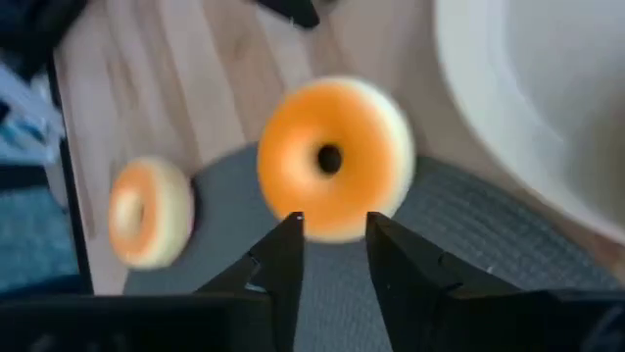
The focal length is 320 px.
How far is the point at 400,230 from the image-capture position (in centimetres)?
9.0

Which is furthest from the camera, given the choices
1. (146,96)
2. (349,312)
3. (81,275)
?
(81,275)

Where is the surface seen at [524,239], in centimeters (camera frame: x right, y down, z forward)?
(8.8, 2.6, 13.1)

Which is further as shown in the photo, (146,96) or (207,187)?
(146,96)

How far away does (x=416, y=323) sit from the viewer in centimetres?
7.2

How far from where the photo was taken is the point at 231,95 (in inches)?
8.65

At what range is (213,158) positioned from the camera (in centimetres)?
22.6

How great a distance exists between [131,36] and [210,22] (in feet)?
0.338

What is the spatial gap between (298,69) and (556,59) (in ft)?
0.416

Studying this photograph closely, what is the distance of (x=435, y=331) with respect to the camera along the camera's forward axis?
2.51 inches

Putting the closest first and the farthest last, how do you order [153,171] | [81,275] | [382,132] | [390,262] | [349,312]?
[390,262]
[382,132]
[349,312]
[153,171]
[81,275]

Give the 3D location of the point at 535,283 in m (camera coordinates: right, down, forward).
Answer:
(0.091, 0.044, 0.129)

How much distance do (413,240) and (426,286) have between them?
17 mm

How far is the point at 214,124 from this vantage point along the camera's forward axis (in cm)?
22.7

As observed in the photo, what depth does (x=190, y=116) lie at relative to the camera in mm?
240

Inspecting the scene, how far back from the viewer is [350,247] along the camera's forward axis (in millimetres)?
170

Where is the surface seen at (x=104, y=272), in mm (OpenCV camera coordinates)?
(-194, 89, 293)

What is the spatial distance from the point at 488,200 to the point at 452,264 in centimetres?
8.3

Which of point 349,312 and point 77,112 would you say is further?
point 77,112

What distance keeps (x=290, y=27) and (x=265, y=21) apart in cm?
2.2

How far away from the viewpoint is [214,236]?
221 millimetres

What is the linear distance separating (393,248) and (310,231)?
7.4 centimetres
